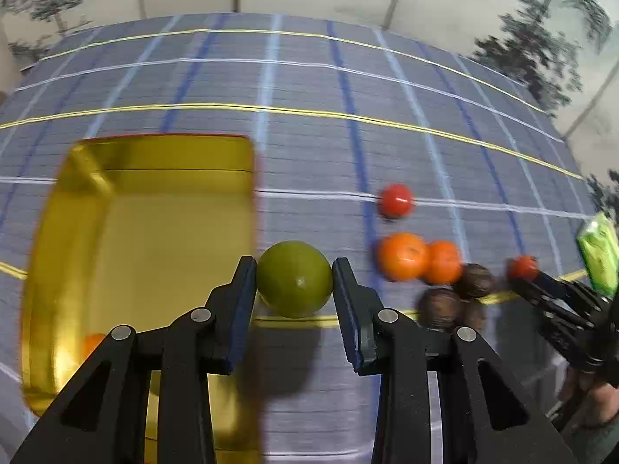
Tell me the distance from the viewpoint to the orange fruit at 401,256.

approximately 18.6 cm

